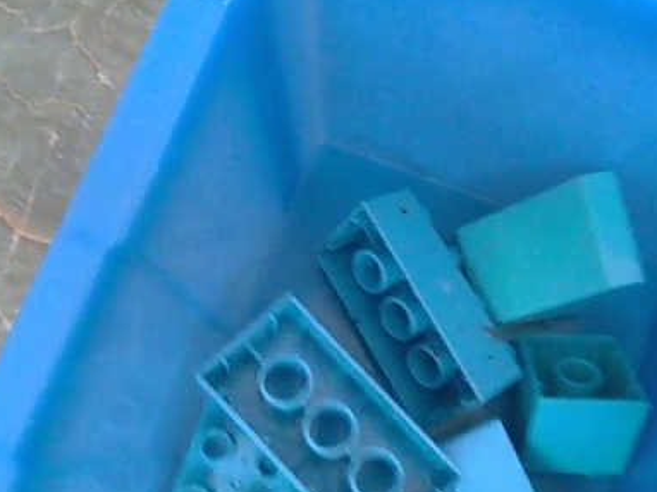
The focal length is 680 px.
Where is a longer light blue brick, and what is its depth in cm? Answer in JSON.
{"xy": [420, 319], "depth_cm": 18.8}
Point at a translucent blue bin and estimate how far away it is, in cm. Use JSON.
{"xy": [470, 52], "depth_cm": 14.9}
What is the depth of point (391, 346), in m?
0.199
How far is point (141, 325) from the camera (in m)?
0.129
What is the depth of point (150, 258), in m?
0.121
